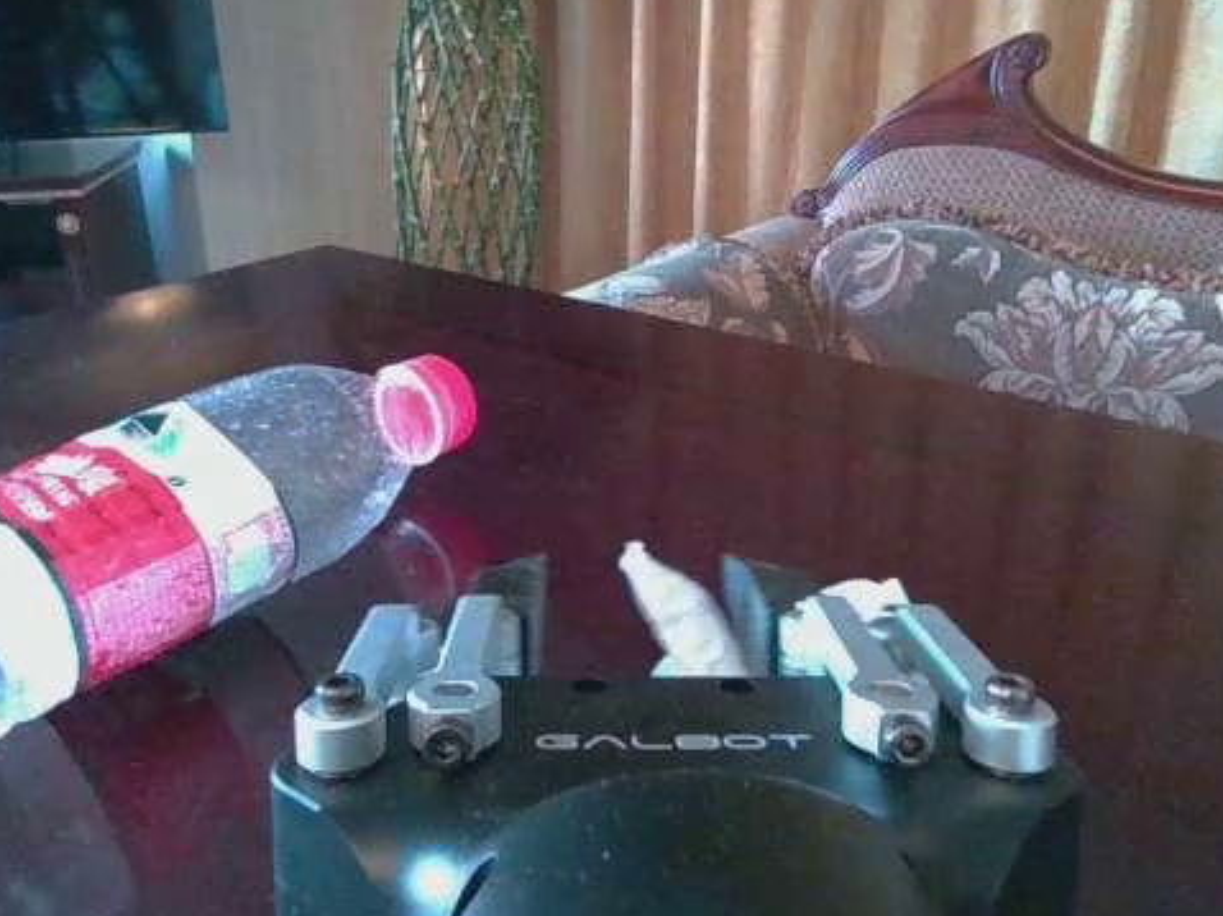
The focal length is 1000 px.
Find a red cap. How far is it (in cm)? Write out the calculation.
Location: (423, 392)
Opposite edges: (410, 361), (440, 453)
Size in the image = √((440 - 410)² + (453 - 361)²) = 97 px
Real size ≈ 3.1 cm
Depth = focal length × real size / size in the image = 1000 × 3.1 / 97 = 32.0 cm
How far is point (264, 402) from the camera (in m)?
0.270
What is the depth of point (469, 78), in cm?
198.8
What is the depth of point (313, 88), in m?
2.638
